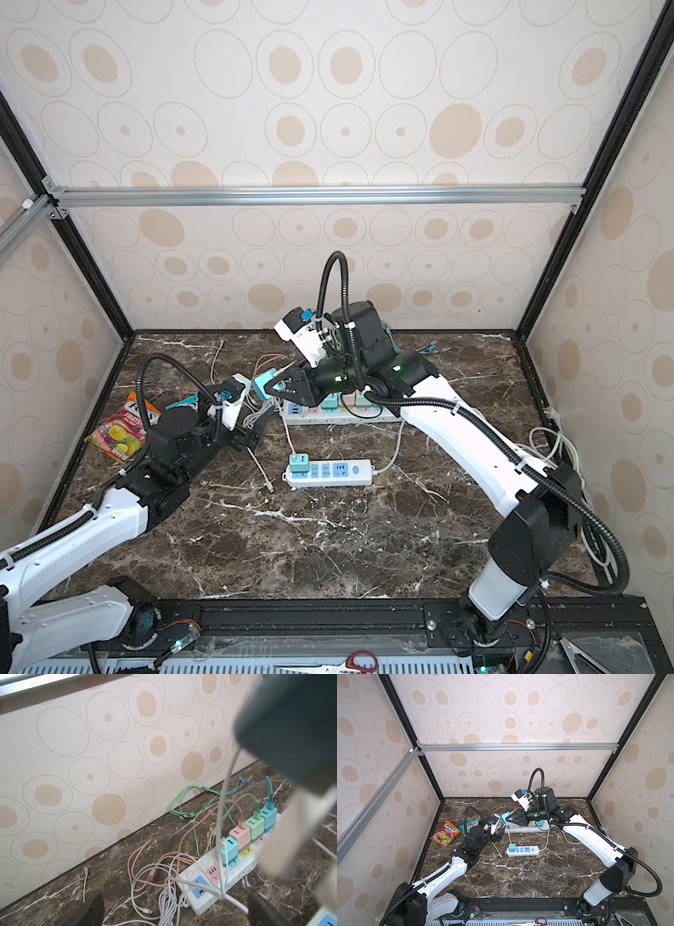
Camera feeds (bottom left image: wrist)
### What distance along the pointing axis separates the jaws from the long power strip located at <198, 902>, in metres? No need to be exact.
0.12 metres

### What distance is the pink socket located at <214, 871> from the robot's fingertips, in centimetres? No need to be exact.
25 centimetres

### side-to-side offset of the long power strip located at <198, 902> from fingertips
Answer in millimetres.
right by 43 millimetres

